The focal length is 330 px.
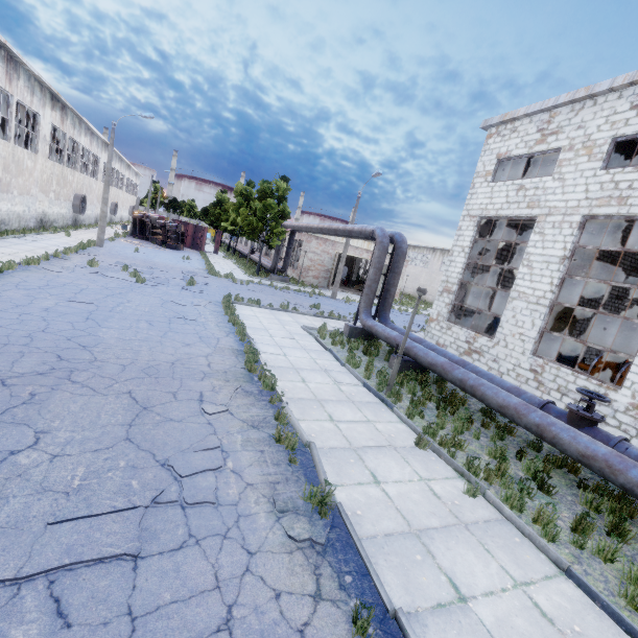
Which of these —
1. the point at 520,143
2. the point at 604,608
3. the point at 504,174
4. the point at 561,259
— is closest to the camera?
the point at 604,608

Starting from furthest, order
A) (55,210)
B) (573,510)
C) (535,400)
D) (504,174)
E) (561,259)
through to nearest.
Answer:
(55,210) → (504,174) → (561,259) → (535,400) → (573,510)

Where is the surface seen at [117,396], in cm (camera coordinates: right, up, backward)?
(-394, -151, -650)

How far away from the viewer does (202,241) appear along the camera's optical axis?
1637 inches

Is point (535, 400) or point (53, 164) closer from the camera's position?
point (535, 400)

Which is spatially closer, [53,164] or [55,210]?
[53,164]

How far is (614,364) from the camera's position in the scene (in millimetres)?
13889

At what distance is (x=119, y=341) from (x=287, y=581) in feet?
25.1

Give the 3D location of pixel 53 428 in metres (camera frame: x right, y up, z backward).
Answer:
(-4.16, -1.72, -5.21)

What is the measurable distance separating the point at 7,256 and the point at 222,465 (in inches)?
672

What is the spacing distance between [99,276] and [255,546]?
52.5 ft

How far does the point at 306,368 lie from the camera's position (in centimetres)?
1060

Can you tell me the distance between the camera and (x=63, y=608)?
303cm

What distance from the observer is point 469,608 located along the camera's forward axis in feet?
13.2

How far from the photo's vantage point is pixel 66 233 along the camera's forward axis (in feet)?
85.7

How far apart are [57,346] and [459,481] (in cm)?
942

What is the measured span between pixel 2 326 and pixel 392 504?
9.86 meters

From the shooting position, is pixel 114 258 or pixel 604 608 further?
pixel 114 258

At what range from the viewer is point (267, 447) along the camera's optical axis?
611 centimetres

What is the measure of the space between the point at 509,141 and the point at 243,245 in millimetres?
55575

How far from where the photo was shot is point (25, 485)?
13.6ft

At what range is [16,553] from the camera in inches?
131

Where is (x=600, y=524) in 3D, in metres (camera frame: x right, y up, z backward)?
(5.26, -3.84, -6.34)
